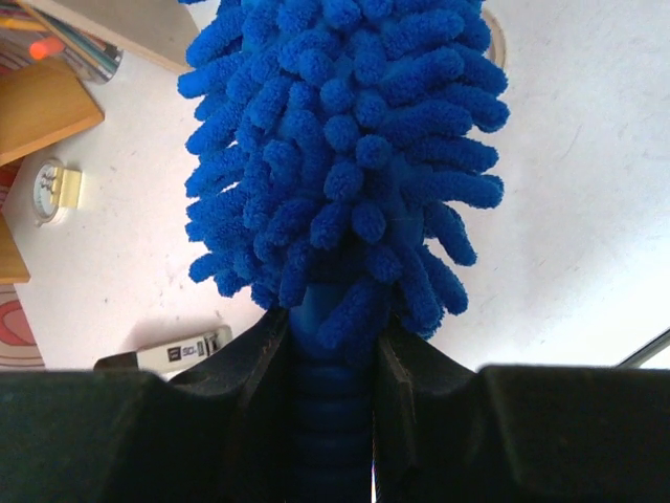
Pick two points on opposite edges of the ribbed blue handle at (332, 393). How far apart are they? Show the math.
Actual size ≈ 2.1 cm
Endpoints: (292, 393), (371, 394)
Apparent size = √((371 - 292)² + (394 - 393)²) = 79 px
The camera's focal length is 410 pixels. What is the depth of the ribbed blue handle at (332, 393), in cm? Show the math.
Depth = focal length × actual size / apparent size = 410 × 2.1 / 79 = 10.9 cm
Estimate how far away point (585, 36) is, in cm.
25.3
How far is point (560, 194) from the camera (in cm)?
25.8
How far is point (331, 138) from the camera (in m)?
0.099
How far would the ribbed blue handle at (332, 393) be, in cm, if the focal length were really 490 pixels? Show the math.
Depth = focal length × actual size / apparent size = 490 × 2.1 / 79 = 13.0 cm
